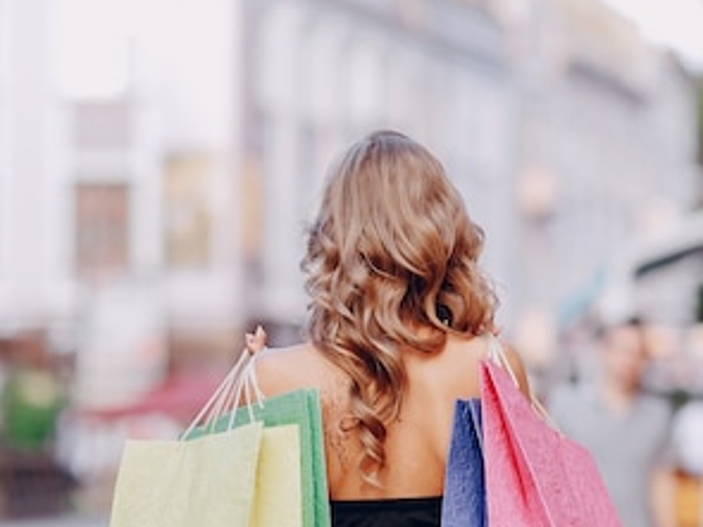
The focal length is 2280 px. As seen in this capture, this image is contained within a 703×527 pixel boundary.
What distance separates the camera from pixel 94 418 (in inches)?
1388

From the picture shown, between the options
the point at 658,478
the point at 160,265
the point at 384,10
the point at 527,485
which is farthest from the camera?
the point at 384,10

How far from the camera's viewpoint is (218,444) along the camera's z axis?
331cm

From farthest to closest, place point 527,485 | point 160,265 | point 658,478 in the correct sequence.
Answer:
point 160,265 → point 658,478 → point 527,485

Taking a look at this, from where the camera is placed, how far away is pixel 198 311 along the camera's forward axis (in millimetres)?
40558

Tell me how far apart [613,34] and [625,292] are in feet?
210

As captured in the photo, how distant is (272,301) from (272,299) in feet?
0.25

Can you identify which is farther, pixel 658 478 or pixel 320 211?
pixel 658 478

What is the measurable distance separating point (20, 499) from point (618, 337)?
2363 cm

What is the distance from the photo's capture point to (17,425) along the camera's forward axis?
3261 cm

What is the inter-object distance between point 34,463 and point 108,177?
32.6 ft

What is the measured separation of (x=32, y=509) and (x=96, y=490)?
4.05 metres

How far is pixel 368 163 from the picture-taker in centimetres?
343

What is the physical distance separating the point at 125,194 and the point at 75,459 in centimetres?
539

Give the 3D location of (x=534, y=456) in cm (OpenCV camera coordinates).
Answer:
(26, 27, 321)

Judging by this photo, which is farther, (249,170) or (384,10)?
(384,10)

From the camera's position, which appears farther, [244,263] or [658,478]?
[244,263]

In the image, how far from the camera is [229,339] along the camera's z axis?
40.4 m

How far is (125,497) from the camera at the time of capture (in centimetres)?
331

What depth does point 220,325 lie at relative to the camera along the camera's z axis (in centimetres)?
4054

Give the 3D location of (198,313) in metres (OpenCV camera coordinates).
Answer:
(-2.70, 0.89, 40.53)

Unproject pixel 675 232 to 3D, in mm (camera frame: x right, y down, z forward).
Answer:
(2366, -227, 16618)

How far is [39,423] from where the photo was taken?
107 ft
